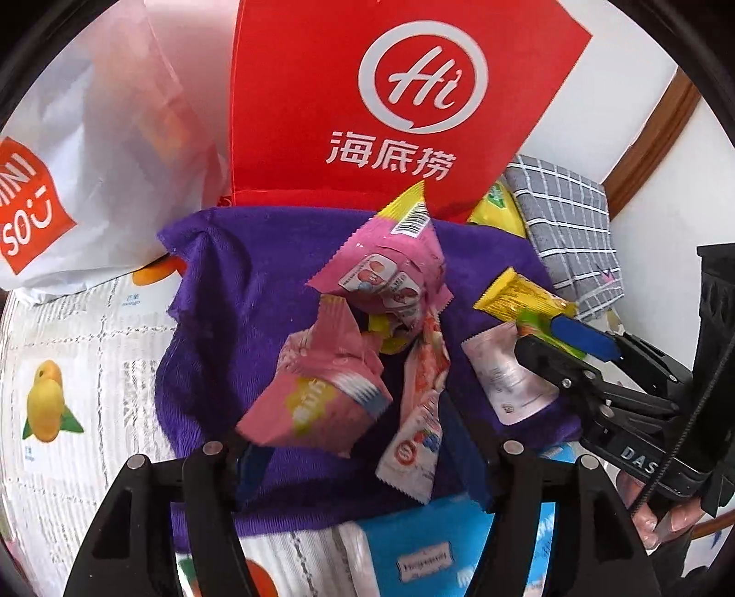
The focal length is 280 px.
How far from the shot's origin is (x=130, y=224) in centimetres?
12.9

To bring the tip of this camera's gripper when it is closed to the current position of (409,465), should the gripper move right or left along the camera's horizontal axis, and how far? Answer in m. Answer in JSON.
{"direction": "right", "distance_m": 0.024}

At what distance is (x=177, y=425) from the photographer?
10.7 cm

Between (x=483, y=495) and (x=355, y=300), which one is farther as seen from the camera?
(x=355, y=300)

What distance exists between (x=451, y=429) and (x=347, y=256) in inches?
3.87

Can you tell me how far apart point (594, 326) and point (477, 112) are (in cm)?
35.5

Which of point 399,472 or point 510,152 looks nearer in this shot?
point 399,472

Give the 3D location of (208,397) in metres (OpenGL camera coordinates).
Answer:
(-0.081, -0.041, -0.129)

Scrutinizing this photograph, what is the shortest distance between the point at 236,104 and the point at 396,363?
0.194 metres

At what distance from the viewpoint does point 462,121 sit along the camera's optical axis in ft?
0.495

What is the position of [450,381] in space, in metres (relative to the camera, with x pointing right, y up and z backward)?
(0.067, -0.048, -0.204)

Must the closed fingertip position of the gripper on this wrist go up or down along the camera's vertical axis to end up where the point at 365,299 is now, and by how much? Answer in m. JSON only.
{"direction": "up", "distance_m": 0.045}

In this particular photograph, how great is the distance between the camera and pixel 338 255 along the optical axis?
0.146 metres

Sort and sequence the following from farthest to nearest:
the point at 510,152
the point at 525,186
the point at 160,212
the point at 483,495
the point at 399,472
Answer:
1. the point at 525,186
2. the point at 510,152
3. the point at 160,212
4. the point at 399,472
5. the point at 483,495

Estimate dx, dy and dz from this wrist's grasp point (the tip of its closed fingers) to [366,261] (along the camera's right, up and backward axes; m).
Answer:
(0.002, 0.065, -0.014)

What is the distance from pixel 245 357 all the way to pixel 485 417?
18.0 cm

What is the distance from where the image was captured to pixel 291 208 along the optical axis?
19.5 cm

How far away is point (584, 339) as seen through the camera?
0.501ft

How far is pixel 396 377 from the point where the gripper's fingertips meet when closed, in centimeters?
5.9

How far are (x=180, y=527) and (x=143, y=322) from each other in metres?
0.139

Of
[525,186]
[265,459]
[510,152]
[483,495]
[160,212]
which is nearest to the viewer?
[483,495]

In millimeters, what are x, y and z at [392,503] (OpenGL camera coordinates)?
(15, -95, -123)

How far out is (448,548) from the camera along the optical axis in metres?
0.095

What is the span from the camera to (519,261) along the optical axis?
0.268 meters

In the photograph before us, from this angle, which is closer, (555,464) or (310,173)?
(555,464)

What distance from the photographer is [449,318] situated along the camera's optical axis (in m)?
0.231

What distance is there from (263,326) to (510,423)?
193 mm
